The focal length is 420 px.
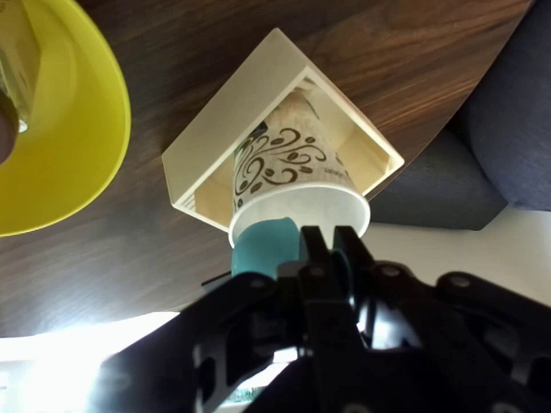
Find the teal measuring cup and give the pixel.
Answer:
[264, 246]

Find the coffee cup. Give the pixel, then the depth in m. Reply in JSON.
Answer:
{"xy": [290, 158], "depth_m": 0.245}

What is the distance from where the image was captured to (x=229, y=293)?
0.113 meters

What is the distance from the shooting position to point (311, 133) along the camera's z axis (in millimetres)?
270

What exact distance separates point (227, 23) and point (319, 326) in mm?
245

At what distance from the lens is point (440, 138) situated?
1.284m

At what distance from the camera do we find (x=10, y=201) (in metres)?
0.271

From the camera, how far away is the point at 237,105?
0.290 meters

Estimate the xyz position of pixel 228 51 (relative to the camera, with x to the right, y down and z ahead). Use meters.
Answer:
(-0.034, -0.110, 0.298)

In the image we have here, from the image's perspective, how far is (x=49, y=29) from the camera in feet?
0.804

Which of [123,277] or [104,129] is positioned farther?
[123,277]

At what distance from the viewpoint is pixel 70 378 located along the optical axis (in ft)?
2.754

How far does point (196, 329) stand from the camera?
0.322ft

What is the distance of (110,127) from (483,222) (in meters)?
1.521

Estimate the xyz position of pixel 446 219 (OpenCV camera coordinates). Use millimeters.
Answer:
(565, 43, 1439)

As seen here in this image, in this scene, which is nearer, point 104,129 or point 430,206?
point 104,129

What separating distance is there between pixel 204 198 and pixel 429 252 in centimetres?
130.7

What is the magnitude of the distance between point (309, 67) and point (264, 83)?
0.035 meters

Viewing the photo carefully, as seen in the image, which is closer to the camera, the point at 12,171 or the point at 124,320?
the point at 12,171
